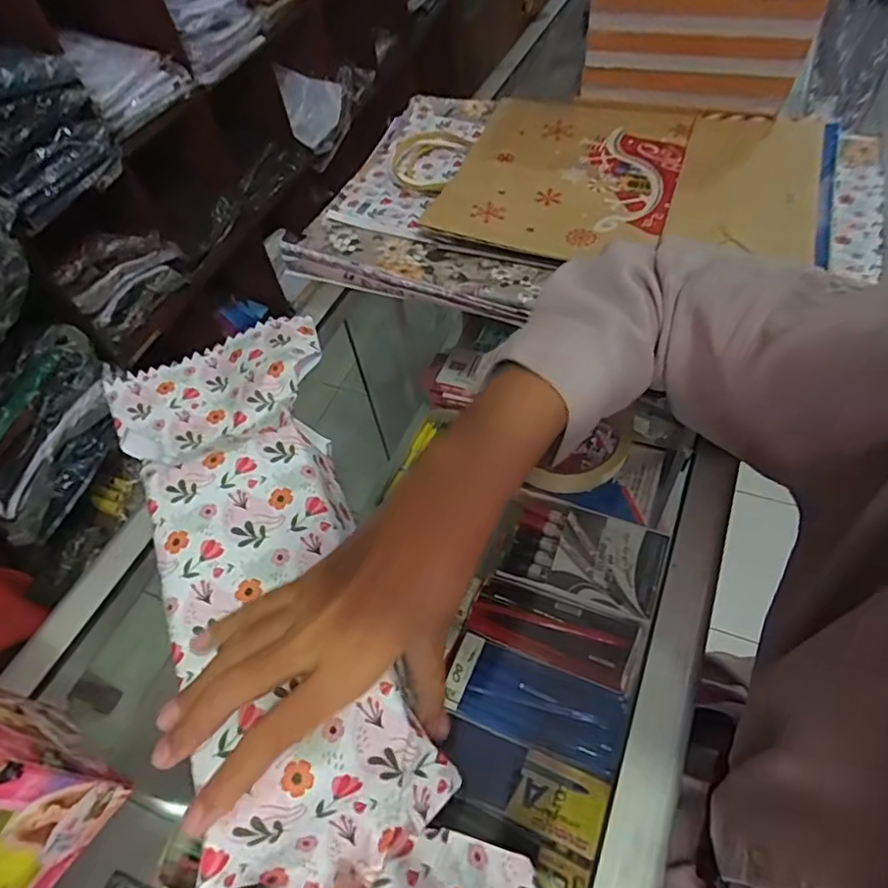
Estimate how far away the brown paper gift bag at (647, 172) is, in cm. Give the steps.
Opposite edges: (424, 212), (816, 240)
Actual size ≈ 38.6 cm
Size in the image = sqrt((816 - 424)^2 + (240 - 212)^2) = 393 px
Focal length ≈ 580 px
Distance = focal length * actual size / size in the image = 580 * 38.6 / 393 = 57.0 cm
